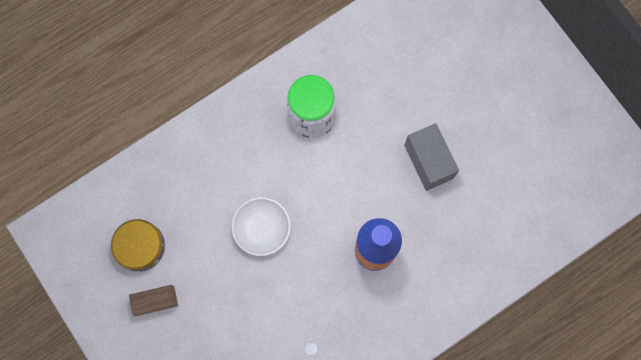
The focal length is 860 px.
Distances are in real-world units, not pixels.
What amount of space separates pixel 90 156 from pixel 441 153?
3.959 feet

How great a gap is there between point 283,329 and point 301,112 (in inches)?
14.18

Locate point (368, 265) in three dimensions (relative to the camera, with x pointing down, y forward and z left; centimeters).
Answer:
(13.6, 136.3, -7.7)

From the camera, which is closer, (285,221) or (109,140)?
(285,221)

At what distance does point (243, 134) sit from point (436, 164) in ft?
1.108

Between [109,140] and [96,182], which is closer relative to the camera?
[96,182]

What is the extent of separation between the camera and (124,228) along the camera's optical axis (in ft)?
4.635

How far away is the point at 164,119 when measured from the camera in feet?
7.551

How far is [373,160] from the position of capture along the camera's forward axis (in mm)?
1465

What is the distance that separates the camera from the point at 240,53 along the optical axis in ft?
7.660

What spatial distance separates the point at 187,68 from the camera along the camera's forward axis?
2329 millimetres

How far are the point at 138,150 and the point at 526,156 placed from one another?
667 mm

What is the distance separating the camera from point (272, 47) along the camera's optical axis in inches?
92.01

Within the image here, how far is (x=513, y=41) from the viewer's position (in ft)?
4.933

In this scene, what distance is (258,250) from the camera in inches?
56.15

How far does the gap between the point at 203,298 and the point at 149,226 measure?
150 mm

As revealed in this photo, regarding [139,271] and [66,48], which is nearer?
[139,271]

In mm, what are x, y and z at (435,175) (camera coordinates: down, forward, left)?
(-8, 1385, -186)

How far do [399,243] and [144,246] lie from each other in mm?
425

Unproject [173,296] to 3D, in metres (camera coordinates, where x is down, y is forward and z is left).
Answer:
(0.190, 1.393, 0.239)

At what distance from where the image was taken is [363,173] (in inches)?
57.52
